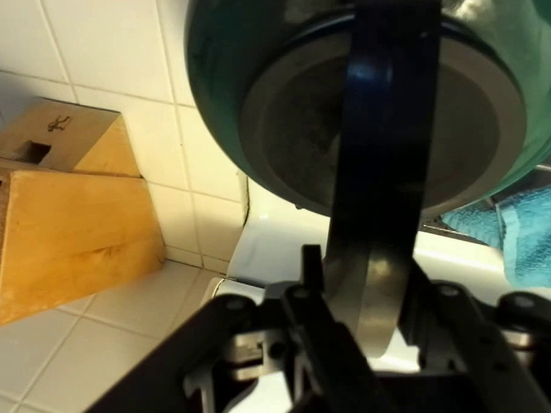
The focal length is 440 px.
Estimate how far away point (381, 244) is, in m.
0.12
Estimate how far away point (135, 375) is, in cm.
9.4
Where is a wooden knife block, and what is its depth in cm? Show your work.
Position in the image: (73, 233)
Opposite edges: (31, 314), (43, 166)
Size in the image = sqrt((43 - 31)^2 + (314 - 166)^2) = 148 px
Real size ≈ 12.9 cm
Distance from the camera = focal length * real size / size in the image = 440 * 12.9 / 148 = 38.4 cm
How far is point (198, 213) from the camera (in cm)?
52.7
